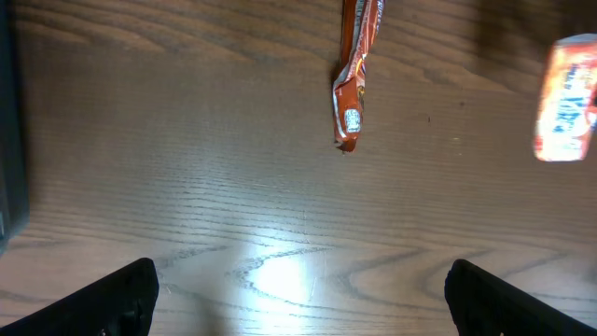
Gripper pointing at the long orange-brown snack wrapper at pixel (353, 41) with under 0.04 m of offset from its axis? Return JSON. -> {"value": false}
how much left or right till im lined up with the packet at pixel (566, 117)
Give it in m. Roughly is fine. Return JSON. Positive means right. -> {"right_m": 0.17}
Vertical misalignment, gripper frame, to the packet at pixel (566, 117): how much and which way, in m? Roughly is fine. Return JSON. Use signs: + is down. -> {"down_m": -0.02}
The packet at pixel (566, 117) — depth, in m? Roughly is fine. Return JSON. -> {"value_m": 0.19}
